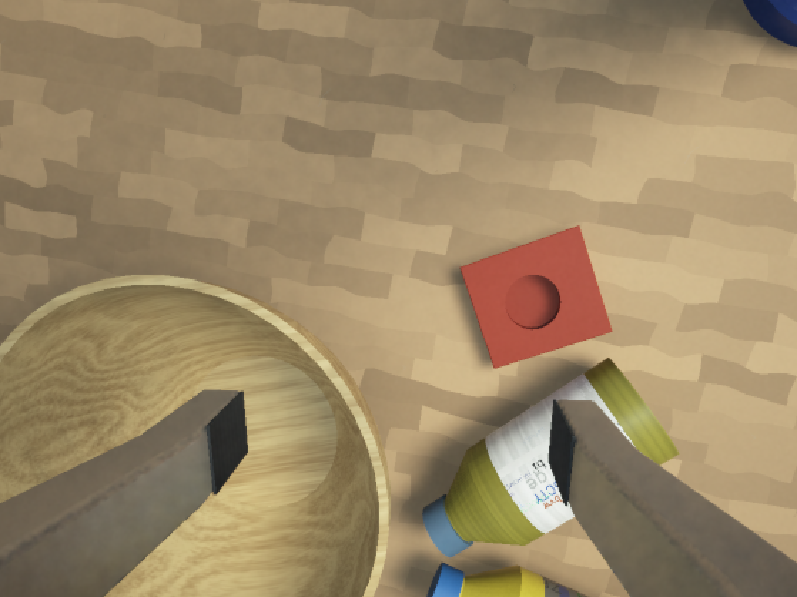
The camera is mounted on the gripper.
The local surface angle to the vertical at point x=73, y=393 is 25°.
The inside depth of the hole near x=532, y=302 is 1 cm.
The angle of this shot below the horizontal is 78°.
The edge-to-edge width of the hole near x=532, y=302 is 3 cm.
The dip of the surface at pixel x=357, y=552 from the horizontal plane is 66°.
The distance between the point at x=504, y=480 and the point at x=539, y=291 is 10 cm.
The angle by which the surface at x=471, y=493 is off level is 47°.
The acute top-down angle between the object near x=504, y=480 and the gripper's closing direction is 38°.
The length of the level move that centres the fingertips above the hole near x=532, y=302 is 5 cm.
